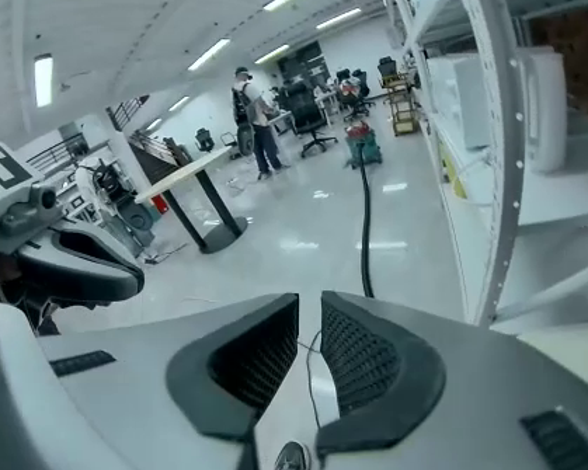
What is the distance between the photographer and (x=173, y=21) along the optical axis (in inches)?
79.67

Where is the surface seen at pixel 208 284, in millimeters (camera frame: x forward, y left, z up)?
(1648, 664, -397)

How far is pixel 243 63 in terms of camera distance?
3996 millimetres

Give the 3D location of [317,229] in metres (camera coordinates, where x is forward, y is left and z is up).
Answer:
(1.634, -0.182, 0.040)

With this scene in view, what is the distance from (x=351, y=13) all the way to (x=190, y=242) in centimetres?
605.7

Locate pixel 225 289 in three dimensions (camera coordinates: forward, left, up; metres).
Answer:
(1.516, 0.486, -0.397)

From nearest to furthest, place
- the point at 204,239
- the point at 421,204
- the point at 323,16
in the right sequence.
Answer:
the point at 421,204 < the point at 204,239 < the point at 323,16

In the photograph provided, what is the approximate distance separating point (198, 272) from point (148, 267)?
1.022m

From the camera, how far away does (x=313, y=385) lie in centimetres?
81.7

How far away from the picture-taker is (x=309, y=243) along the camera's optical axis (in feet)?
5.074

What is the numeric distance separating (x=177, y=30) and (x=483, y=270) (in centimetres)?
474.9

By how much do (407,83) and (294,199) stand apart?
80.91 inches

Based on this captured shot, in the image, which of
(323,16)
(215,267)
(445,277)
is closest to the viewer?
(445,277)

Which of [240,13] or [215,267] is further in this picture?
[240,13]

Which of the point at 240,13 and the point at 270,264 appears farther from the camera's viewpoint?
the point at 240,13

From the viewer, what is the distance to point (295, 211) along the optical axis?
6.587 ft

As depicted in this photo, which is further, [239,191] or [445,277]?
[239,191]

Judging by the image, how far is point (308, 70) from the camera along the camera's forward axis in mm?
4341

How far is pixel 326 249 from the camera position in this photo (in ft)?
4.697

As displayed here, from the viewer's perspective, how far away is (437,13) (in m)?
0.238

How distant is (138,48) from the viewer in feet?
7.191

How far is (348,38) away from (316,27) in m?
0.890

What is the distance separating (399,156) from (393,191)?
0.704 metres
